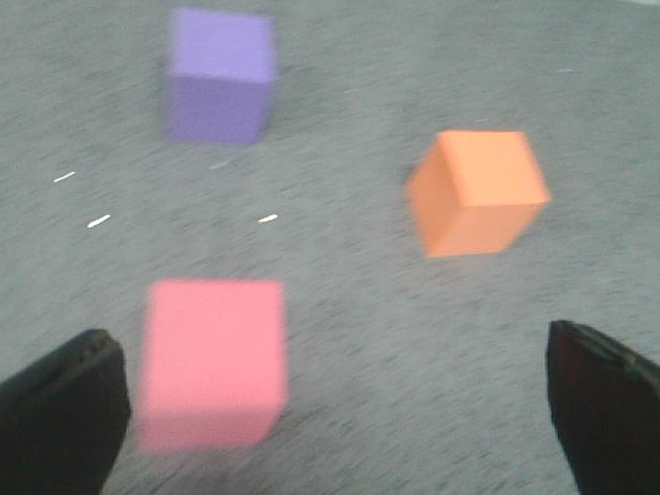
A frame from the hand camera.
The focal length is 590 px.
camera range gap point x=611, y=32 over point x=82, y=56 (centimeters): 20
camera range gap point x=204, y=27 over point x=230, y=378 (centimeters): 12
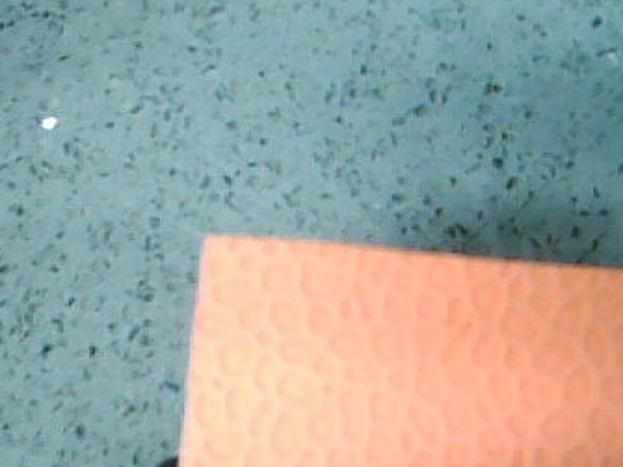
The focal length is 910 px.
camera range gap point x=136, y=64 over point x=525, y=456 (centimeters): 12
